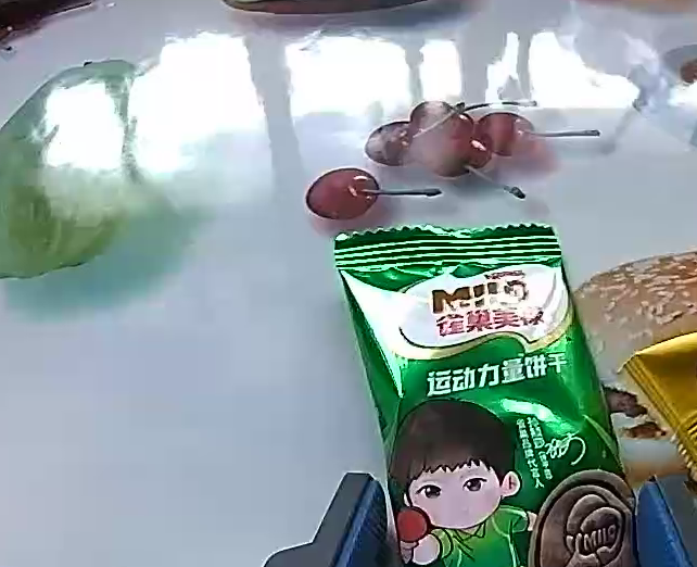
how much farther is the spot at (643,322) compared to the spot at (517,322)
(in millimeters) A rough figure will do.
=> 22 mm
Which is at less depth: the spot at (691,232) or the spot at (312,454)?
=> the spot at (312,454)
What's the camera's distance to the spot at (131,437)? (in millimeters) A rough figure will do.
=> 139 mm
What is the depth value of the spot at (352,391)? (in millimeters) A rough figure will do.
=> 142 mm
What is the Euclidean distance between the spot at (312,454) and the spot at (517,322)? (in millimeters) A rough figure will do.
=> 50 mm
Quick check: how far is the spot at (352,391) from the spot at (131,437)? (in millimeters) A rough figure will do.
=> 50 mm
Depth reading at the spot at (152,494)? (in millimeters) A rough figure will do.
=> 131 mm
